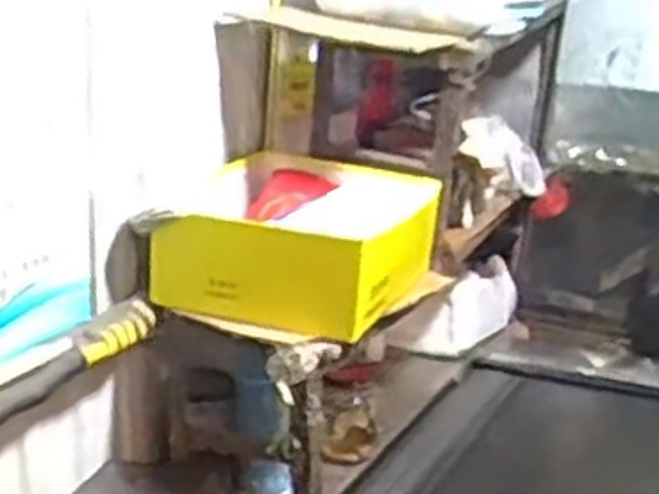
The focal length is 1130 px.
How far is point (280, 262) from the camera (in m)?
1.505
